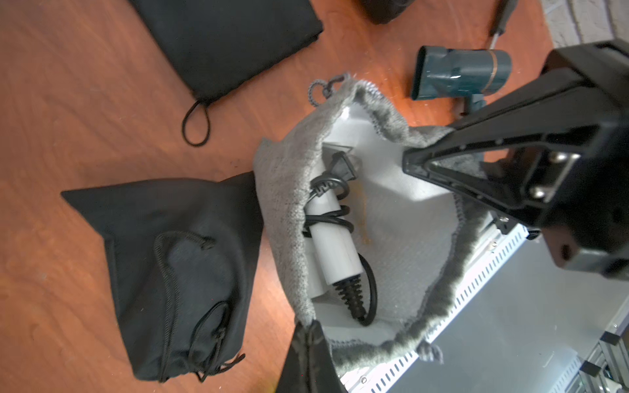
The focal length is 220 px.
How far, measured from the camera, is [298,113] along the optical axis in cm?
31.3

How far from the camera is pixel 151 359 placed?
0.207m

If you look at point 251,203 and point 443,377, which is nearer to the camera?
point 251,203

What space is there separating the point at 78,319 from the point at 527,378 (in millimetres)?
814

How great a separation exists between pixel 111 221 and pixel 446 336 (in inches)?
21.42

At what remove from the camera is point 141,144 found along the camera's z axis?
26.0cm

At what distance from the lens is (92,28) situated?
24.3 cm

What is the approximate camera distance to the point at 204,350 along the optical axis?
0.220m

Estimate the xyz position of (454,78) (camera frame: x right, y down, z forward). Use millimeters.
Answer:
(224, -180, 340)

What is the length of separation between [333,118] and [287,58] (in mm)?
260

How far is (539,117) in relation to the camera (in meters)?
0.111

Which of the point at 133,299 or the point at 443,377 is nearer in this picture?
the point at 133,299

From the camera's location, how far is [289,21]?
292 millimetres

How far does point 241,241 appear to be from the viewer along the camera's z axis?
23.0 cm

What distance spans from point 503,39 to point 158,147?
0.618 meters

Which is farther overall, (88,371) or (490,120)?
(88,371)

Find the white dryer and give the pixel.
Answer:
(331, 237)

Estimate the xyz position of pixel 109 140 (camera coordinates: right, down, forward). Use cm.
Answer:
(-22.8, -6.6, 25.1)
